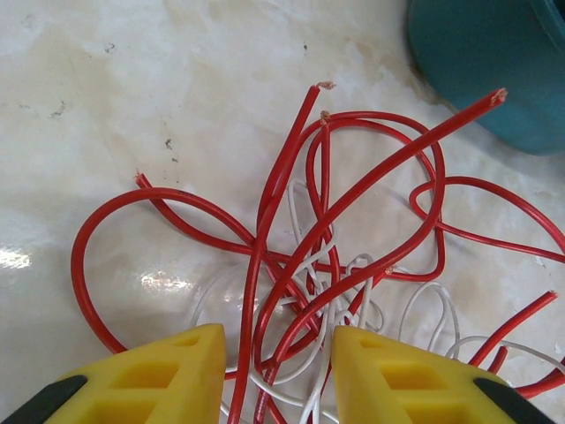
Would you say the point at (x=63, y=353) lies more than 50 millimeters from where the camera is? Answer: Yes.
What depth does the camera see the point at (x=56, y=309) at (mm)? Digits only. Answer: 98
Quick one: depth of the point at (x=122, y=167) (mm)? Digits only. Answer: 113
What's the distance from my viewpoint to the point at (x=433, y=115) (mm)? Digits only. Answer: 190
